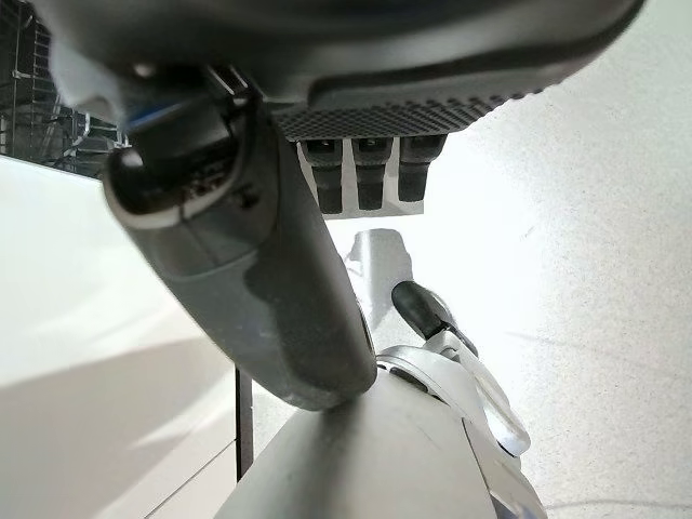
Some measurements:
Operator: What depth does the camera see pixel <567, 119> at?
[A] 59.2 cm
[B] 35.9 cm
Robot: [A]
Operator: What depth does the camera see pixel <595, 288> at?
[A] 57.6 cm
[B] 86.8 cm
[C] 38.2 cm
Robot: [A]
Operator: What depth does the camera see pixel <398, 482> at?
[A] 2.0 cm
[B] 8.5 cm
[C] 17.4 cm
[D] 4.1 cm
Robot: [B]
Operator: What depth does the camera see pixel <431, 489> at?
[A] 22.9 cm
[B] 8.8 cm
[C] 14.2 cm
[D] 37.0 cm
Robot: [B]
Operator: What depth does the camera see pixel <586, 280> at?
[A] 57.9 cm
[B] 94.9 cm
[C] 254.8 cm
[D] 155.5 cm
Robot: [A]
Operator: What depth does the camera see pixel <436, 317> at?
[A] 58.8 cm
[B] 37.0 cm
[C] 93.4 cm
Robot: [A]
